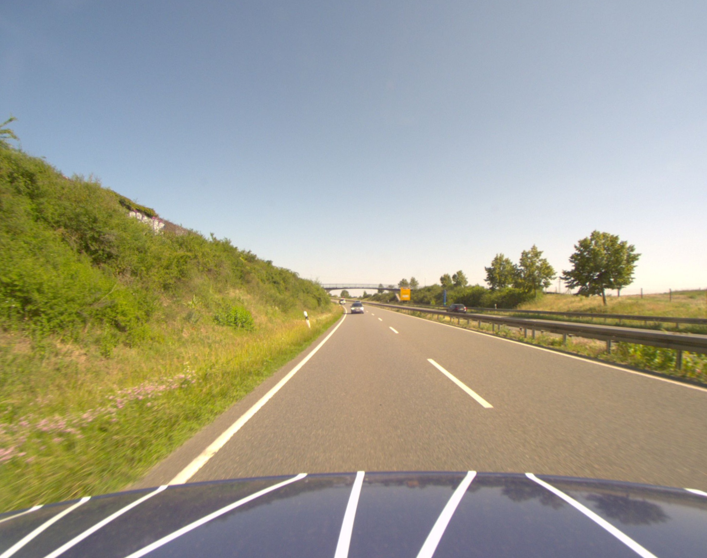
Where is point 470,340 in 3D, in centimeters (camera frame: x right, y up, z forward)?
(484, -257, 1326)

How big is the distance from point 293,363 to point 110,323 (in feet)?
17.0

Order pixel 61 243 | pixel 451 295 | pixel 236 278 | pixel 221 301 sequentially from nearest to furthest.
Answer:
1. pixel 61 243
2. pixel 221 301
3. pixel 236 278
4. pixel 451 295

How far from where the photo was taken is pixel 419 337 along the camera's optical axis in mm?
14858

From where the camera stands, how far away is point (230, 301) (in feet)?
67.7

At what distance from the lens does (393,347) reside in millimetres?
11870

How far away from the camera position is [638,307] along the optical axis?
27955 millimetres

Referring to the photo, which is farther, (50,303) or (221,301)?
(221,301)

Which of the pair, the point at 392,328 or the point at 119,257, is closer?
the point at 119,257

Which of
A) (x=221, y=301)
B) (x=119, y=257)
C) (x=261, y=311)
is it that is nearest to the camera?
(x=119, y=257)

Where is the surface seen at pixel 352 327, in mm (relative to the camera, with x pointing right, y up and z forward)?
(-4, -3307, 21737)

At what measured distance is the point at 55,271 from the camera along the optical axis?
1008cm

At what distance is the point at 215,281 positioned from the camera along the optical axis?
21340 mm

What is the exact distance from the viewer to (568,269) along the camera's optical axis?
1279 inches

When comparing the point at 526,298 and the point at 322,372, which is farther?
the point at 526,298

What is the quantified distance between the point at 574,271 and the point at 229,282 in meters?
30.4

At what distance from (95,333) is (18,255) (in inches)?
99.2

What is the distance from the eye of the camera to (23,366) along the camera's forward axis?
650cm

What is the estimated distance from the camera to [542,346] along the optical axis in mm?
11452

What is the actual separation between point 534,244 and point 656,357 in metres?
42.6

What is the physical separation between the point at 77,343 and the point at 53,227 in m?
6.01

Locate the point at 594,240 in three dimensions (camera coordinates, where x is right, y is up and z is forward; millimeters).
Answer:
(22693, 3506, 30787)

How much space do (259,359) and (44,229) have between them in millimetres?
8024
